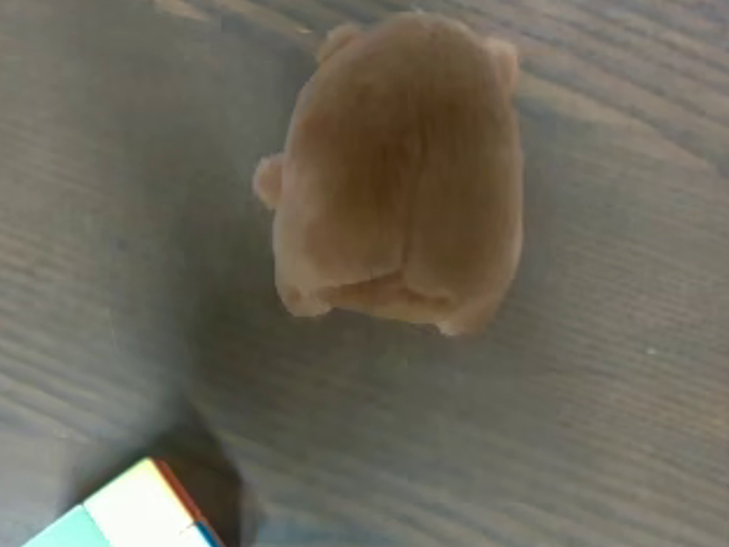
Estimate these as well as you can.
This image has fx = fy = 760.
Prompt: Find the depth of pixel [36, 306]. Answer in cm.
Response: 27.8 cm

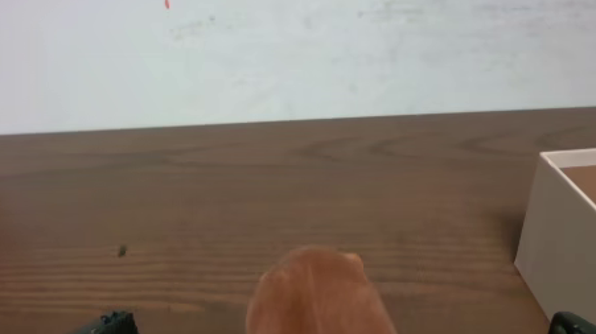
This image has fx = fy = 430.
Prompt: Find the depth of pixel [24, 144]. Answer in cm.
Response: 63.3 cm

